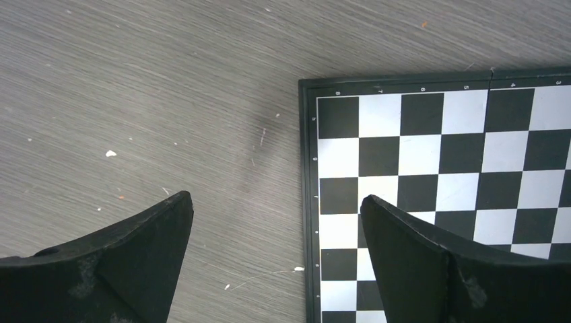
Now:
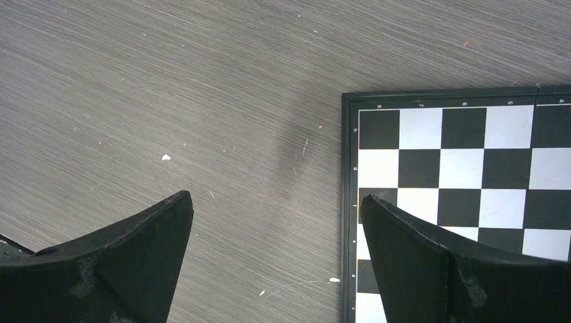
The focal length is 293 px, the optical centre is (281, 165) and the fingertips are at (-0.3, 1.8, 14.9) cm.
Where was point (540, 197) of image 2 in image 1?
[491, 179]
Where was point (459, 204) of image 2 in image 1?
[418, 190]
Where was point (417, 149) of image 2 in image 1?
[376, 136]
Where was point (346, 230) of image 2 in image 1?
[308, 221]
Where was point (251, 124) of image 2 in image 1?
[203, 114]
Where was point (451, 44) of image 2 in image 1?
[410, 25]
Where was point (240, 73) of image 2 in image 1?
[186, 58]
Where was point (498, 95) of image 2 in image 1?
[455, 80]
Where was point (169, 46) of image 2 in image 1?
[101, 27]
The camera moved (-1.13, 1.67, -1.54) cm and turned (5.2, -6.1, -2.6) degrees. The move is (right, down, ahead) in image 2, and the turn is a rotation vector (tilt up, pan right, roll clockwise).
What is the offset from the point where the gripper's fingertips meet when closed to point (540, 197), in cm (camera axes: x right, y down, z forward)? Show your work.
Same point in image 1: (491, 179)
Lens distortion: small
Without the rotation = (491, 179) rotated by (-5.2, 6.1, 2.6) degrees = (543, 220)
Disparity in y = 220 - 197 = 23 px
Pixels from centre = 220 - 165 = 55 px
Depth = (focal length * move down - pixels from centre * move ahead) / disparity = (293 * 1.67 - 55 * (-1.54)) / 23 = (489.31 - (-84.7)) / 23 = 574.01 / 23 = 25.0 cm
Right of the camera ~ 22.4 cm
Down from the camera ~ 2.8 cm
From the fingertips = (right, down, depth) - fingertips = (22.4, 2.8, 25.0) - (-0.3, 1.8, 14.9) = (22.7, 1.0, 10.1) cm
Between the fingers? no
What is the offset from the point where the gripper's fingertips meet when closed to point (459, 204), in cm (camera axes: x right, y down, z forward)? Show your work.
Same point in image 1: (418, 190)
Lens distortion: small
Without the rotation = (418, 190) rotated by (-5.2, 6.1, 2.6) degrees = (458, 227)
Disparity in y = 227 - 204 = 23 px
Pixels from centre = 227 - 165 = 62 px
Depth = (focal length * move down - pixels from centre * move ahead) / disparity = (293 * 1.67 - 62 * (-1.54)) / 23 = (489.31 - (-95.48)) / 23 = 584.79 / 23 = 25.4 cm
Right of the camera ~ 15.6 cm
Down from the camera ~ 3.4 cm
From the fingertips = (right, down, depth) - fingertips = (15.6, 3.4, 25.4) - (-0.3, 1.8, 14.9) = (15.9, 1.6, 10.5) cm
Between the fingers? no
